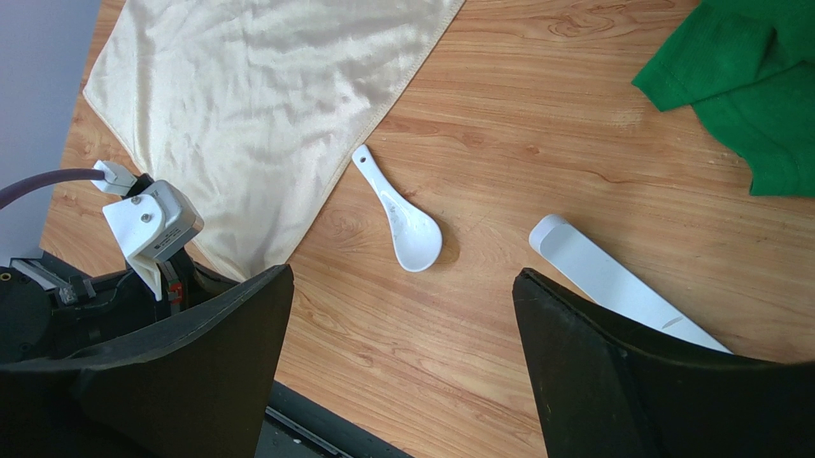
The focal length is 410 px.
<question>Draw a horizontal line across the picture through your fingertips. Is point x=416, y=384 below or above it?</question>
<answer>below</answer>
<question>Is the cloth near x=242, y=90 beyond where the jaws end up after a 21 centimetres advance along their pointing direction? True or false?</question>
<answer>true</answer>
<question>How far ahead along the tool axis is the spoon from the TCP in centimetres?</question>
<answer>about 13.3 centimetres</answer>
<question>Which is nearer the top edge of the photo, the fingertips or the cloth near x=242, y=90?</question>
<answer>the cloth near x=242, y=90</answer>
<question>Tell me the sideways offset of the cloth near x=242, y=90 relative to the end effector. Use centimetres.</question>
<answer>18.1 centimetres left</answer>
